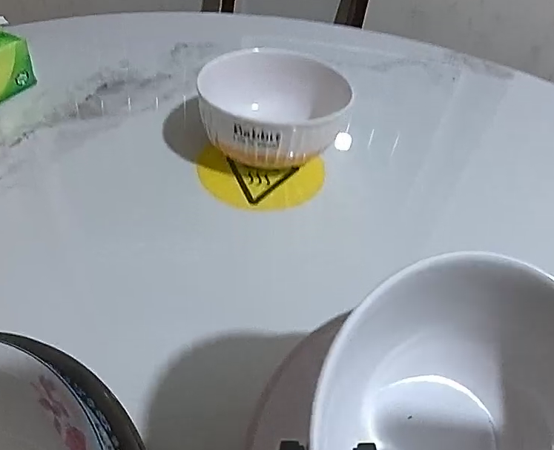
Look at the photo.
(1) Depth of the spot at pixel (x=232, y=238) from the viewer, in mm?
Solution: approx. 303 millimeters
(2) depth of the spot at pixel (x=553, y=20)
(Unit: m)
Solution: approx. 1.052 meters
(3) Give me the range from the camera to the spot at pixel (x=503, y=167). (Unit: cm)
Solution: approx. 40.6 centimeters
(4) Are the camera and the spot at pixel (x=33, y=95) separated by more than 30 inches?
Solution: no
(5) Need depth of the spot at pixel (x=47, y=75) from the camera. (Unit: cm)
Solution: approx. 44.3 centimeters
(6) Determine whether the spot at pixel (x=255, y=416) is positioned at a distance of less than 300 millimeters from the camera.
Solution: yes
